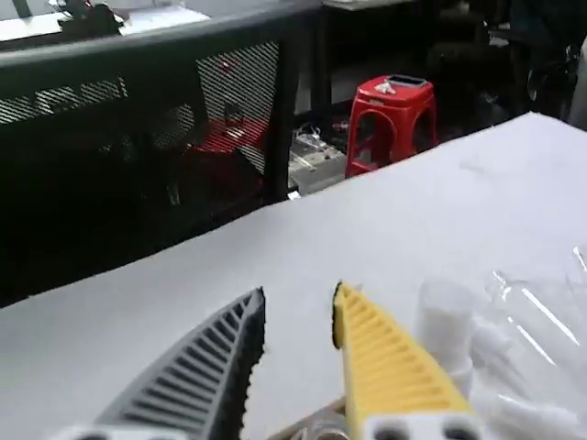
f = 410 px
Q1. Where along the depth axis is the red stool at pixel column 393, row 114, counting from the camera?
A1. 1.678 m

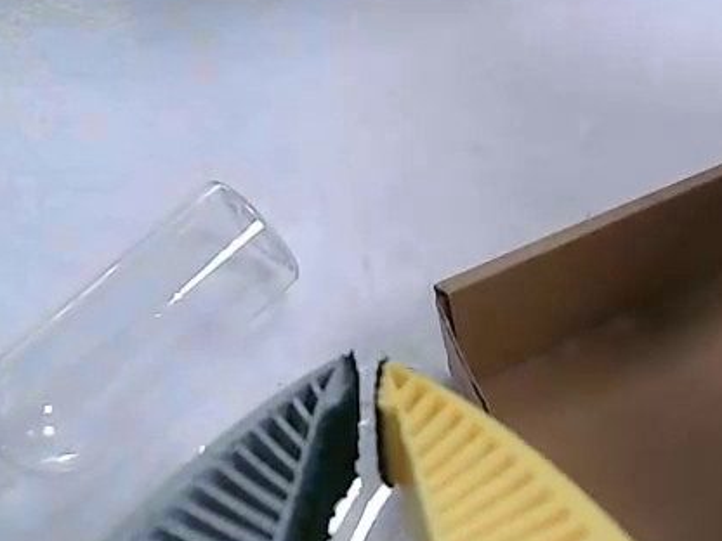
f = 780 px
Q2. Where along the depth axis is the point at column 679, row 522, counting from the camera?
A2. 0.203 m

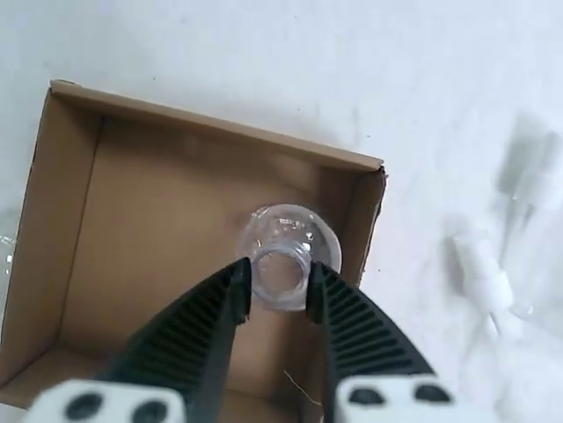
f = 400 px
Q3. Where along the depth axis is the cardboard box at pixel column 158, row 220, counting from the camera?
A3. 0.232 m

